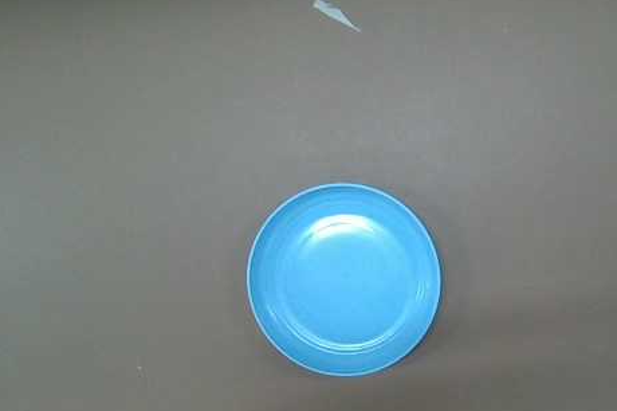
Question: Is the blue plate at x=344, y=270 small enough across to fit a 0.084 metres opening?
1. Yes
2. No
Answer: 2

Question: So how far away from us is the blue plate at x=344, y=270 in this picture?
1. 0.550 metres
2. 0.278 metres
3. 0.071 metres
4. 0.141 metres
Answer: 1

